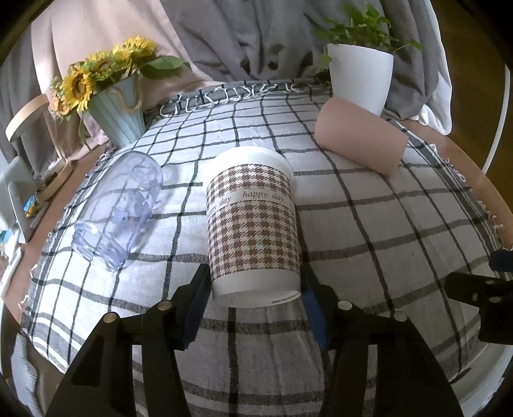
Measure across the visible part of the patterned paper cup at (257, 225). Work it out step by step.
True size ≈ 5.2 cm
Opposite edges: (207, 229), (295, 223)
Size in the image = √((295 − 207)² + (229 − 223)²) = 88 px
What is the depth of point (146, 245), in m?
0.175
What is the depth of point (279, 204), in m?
0.112
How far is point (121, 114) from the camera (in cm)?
32.8
